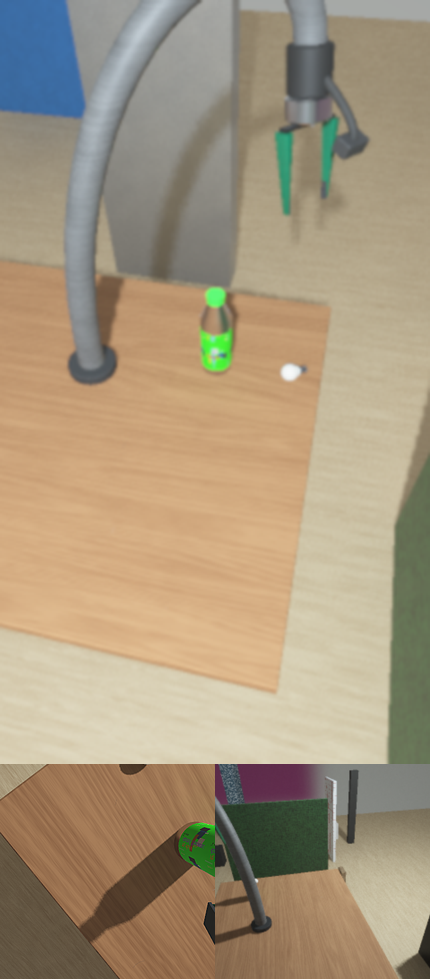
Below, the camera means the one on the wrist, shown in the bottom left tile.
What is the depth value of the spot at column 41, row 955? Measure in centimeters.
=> 139.2
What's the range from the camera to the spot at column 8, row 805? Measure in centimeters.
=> 35.4
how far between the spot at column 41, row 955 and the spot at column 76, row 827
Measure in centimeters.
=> 115.0
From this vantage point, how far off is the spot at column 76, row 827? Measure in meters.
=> 0.377
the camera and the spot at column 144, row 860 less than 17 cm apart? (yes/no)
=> No.
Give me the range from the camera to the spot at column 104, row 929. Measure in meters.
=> 0.427
